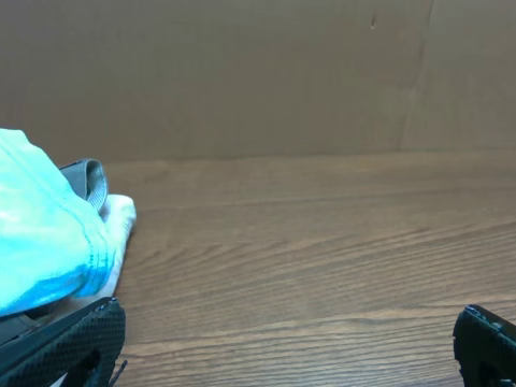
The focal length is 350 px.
> Lateral shift needed to align the end effector with the fabric at pixel column 31, row 251, in cm? Roughly is fine.
15 cm left.
> Forward gap along the tool axis between gripper tips and the fabric at pixel column 31, row 251, in cm? Roughly is fine.
10 cm.
